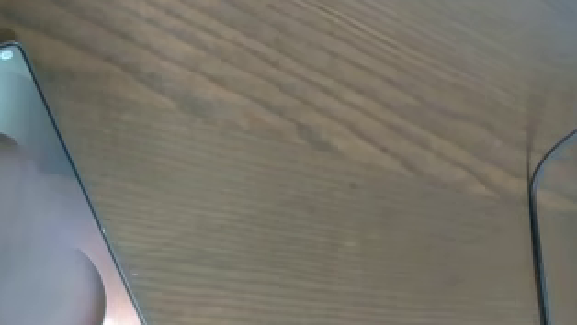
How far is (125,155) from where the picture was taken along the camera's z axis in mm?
280

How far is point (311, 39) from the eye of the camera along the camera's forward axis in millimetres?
372

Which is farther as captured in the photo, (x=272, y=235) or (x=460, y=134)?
(x=460, y=134)

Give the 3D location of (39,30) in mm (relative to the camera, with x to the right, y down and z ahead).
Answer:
(-112, -60, 259)

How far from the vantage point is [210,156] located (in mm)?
311

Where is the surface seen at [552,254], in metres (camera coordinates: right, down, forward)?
(0.220, 0.078, 0.527)

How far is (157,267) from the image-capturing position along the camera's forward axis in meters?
0.283

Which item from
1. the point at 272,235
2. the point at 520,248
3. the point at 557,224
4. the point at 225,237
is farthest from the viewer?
the point at 557,224

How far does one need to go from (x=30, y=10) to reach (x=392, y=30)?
25.2 cm

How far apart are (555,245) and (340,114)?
0.869 feet

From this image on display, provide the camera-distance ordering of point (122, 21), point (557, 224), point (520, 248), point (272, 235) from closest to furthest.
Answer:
point (122, 21) < point (272, 235) < point (520, 248) < point (557, 224)

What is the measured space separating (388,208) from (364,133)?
0.052 metres

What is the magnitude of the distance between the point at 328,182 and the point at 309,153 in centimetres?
2.2

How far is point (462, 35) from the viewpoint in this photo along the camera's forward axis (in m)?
0.481

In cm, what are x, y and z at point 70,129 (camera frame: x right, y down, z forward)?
(-9.9, -1.5, 26.3)

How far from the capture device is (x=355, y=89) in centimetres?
39.1

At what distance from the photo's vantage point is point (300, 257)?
343 mm

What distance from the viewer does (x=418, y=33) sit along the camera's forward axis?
0.444 meters

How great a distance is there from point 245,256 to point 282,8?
149 mm

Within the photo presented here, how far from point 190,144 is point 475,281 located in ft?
0.835

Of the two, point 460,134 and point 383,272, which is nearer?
point 383,272

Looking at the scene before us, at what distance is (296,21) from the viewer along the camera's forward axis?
0.365 m

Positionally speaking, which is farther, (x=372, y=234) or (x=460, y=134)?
(x=460, y=134)
